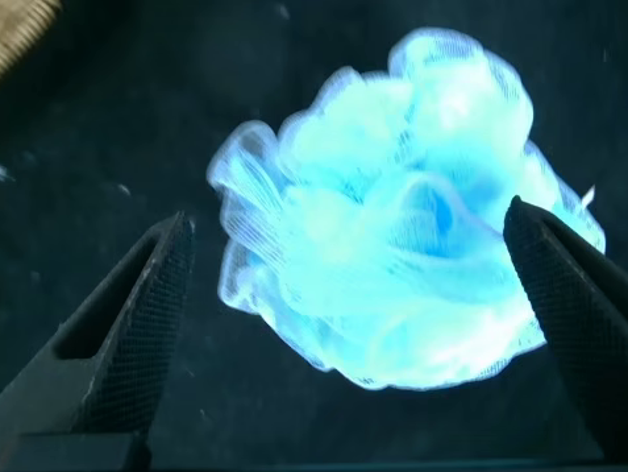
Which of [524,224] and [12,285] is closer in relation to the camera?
[524,224]

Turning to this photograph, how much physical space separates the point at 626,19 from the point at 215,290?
29.0cm

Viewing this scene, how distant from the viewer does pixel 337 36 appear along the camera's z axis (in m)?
0.222

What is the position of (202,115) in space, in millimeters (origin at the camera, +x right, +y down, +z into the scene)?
(-56, -60, 213)

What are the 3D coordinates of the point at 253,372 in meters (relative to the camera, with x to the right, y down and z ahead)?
(-0.032, 0.072, 0.225)

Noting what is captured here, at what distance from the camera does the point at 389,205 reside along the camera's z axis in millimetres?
127

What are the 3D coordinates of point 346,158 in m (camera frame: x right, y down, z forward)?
(0.011, -0.026, 0.142)

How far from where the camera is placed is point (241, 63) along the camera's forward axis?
8.44 inches

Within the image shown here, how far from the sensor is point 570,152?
0.253 metres

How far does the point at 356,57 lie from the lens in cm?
22.5

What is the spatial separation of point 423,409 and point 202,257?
15.1 centimetres

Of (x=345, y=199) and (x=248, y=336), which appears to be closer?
(x=345, y=199)

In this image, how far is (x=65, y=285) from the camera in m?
0.206

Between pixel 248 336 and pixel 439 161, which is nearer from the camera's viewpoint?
pixel 439 161

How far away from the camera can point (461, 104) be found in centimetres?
13.5

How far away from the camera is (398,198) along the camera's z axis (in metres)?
0.126

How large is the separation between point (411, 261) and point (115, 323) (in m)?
0.081

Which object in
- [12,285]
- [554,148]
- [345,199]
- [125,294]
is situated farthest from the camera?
[554,148]

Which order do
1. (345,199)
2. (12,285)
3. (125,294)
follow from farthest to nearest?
(12,285)
(345,199)
(125,294)

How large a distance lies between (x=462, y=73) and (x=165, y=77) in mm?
144

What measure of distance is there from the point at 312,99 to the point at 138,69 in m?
0.087

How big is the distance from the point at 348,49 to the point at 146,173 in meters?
0.122

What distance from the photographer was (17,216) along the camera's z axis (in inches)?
7.89
